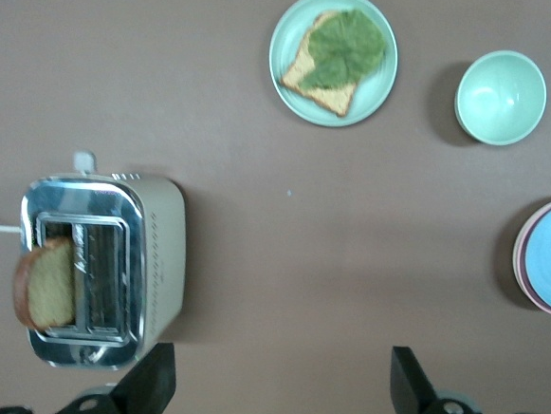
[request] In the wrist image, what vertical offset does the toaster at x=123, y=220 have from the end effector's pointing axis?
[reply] up: 1.8 in
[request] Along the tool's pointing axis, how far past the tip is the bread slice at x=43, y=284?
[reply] 10.2 in
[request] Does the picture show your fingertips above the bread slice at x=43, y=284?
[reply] no
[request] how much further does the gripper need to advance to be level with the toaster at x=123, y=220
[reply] 11.2 in
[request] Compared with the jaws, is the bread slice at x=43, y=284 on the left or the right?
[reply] left
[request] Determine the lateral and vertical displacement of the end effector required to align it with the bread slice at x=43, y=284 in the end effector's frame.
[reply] left: 11.7 in / down: 1.1 in
